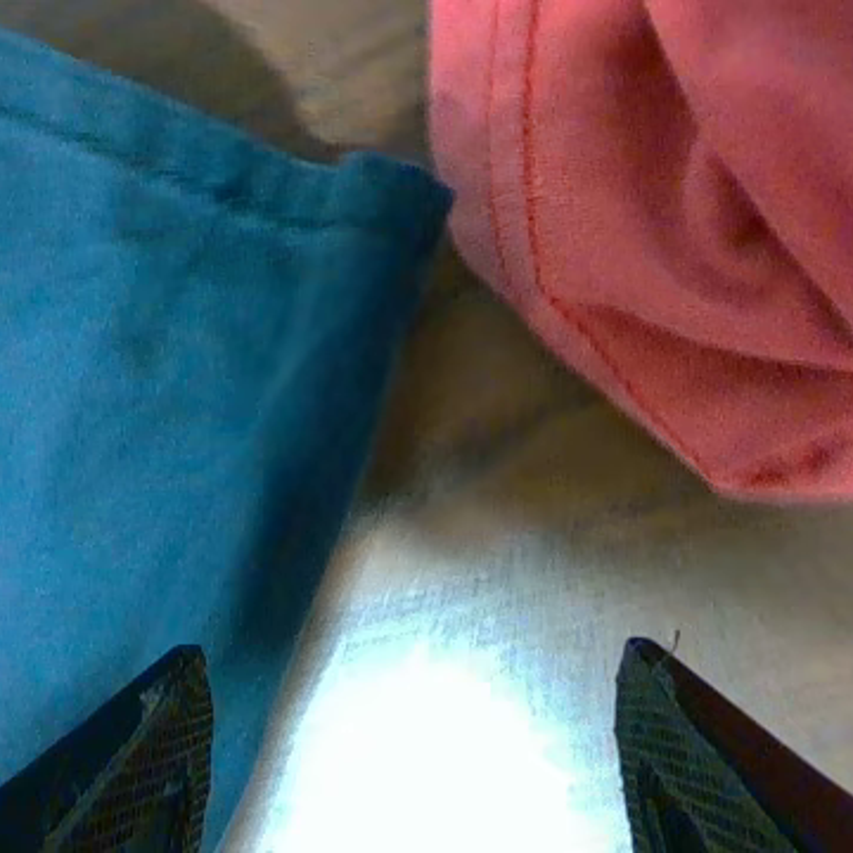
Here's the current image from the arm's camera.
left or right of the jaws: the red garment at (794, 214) Right.
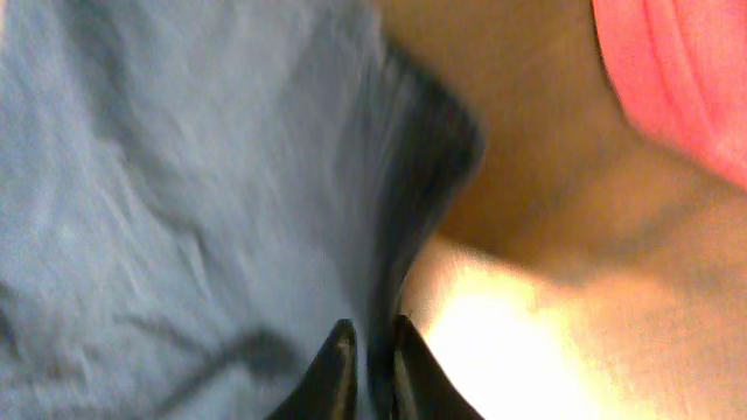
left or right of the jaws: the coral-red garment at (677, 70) Right.
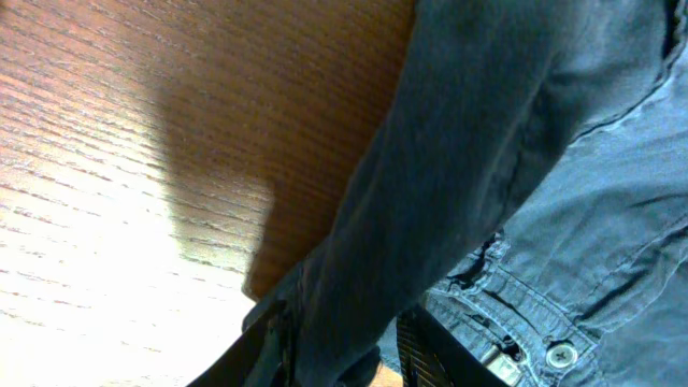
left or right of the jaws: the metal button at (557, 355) Right.
